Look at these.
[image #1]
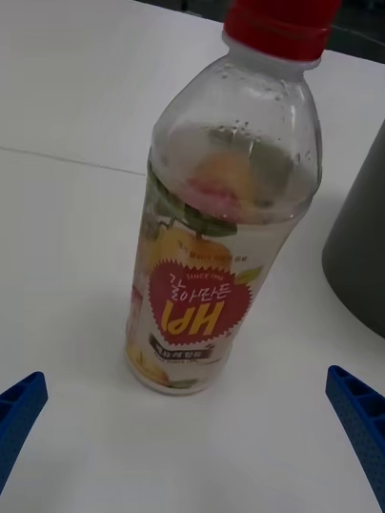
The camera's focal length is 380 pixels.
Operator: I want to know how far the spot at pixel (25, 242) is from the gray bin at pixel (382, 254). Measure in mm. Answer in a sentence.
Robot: The distance separating the spot at pixel (25, 242) and the gray bin at pixel (382, 254) is roughly 270 millimeters.
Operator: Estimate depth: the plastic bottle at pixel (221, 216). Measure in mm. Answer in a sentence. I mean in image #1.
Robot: The plastic bottle at pixel (221, 216) is at a depth of 136 millimeters.
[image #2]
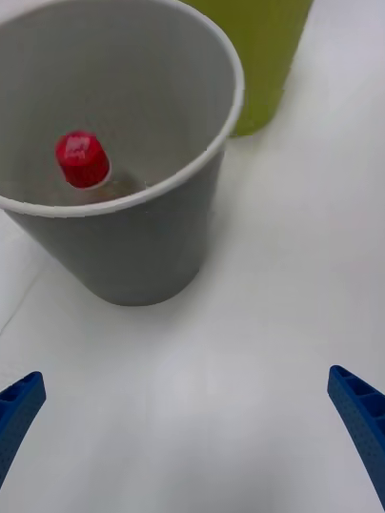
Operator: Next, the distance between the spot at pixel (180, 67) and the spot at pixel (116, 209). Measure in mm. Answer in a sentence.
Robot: The distance of the spot at pixel (180, 67) from the spot at pixel (116, 209) is about 177 millimeters.
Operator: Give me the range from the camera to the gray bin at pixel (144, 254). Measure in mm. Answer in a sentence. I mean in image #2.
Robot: The gray bin at pixel (144, 254) sits 283 millimeters from the camera.
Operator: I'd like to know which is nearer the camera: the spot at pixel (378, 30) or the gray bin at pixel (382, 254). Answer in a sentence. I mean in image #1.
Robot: From the camera's viewpoint, the closer of the spot at pixel (378, 30) and the gray bin at pixel (382, 254) is the gray bin at pixel (382, 254).
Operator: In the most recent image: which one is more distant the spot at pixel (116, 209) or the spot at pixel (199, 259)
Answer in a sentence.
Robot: Between the spot at pixel (116, 209) and the spot at pixel (199, 259), the one lying at greater depth is the spot at pixel (199, 259).
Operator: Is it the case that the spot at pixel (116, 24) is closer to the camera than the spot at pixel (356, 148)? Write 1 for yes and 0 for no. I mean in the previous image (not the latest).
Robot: 0
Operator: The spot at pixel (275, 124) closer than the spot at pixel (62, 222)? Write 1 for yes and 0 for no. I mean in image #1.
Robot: 1
